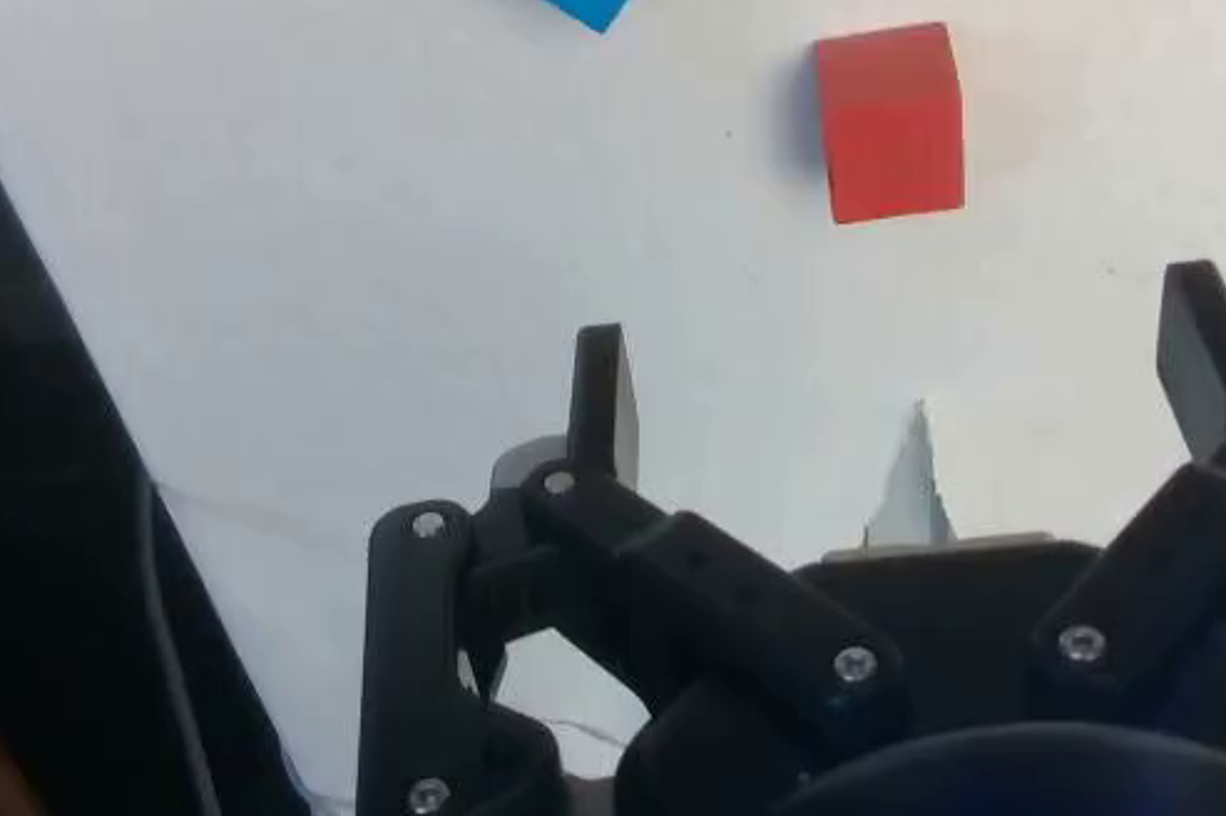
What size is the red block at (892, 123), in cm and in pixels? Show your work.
Real span ≈ 6.7 cm
Edges: (881, 29), (903, 212)
Apparent span = sqrt((903 - 881)^2 + (212 - 29)^2) = 184 px
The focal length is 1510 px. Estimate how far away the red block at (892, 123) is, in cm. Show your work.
Distance from the camera = focal length * real span / apparent span = 1510 * 6.7 / 184 = 55.0 cm
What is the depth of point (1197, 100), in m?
0.581
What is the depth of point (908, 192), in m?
0.551
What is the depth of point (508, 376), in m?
0.686
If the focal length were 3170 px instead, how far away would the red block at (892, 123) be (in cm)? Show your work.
Distance from the camera = focal length * real span / apparent span = 3170 * 6.7 / 184 = 115.4 cm
